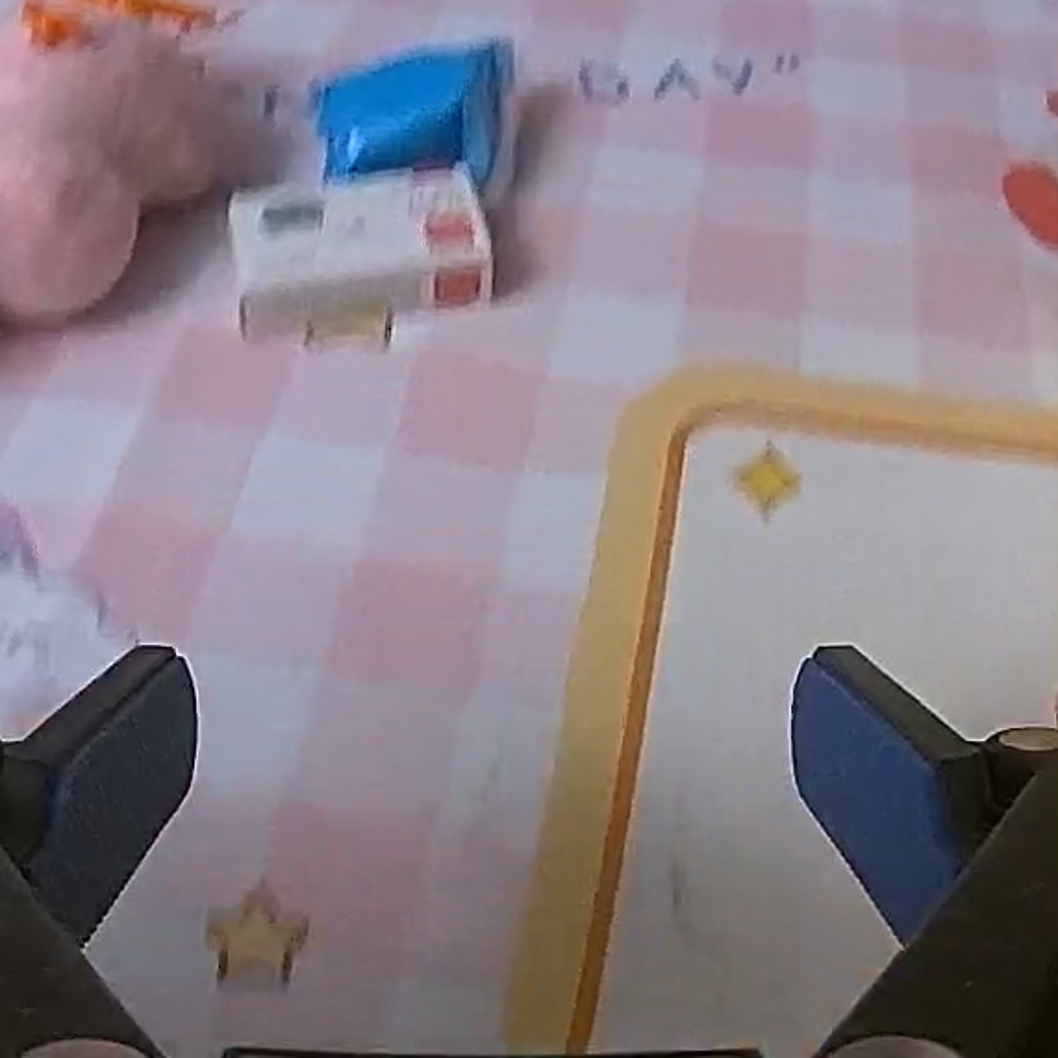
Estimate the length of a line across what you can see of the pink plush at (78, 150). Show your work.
Actual size ~ 5.7 cm
Opposite edges: (62, 41), (101, 300)
Apparent size = sqrt((101 - 62)**2 + (300 - 41)**2) = 262 px
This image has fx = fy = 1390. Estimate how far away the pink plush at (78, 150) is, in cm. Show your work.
Depth = focal length * actual size / apparent size = 1390 * 5.7 / 262 = 30.2 cm
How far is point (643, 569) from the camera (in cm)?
25.4
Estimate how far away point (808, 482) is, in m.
0.27
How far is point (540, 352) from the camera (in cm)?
29.2
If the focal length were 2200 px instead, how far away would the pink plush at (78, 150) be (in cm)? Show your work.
Depth = focal length * actual size / apparent size = 2200 * 5.7 / 262 = 47.9 cm
